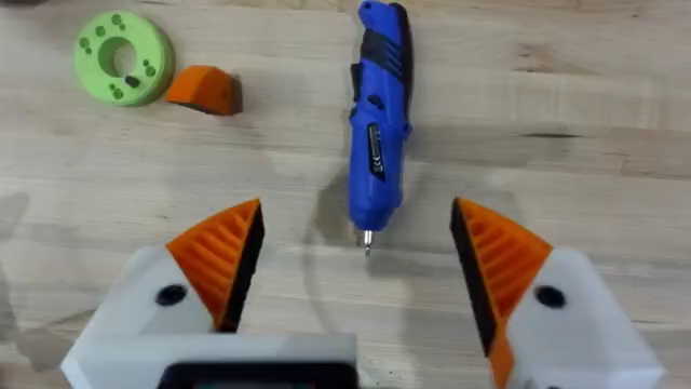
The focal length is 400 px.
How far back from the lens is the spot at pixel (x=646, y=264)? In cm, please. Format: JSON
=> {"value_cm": 37.4}
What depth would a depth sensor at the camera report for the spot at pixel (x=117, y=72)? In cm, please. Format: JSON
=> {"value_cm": 39.1}
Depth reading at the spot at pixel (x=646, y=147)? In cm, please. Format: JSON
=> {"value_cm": 36.8}
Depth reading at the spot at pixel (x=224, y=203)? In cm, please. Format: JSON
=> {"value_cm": 39.6}
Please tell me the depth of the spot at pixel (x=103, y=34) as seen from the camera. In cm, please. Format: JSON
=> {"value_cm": 37.8}
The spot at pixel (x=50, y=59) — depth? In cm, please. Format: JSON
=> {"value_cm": 39.6}
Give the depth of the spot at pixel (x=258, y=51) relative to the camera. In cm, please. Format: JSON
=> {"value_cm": 38.4}
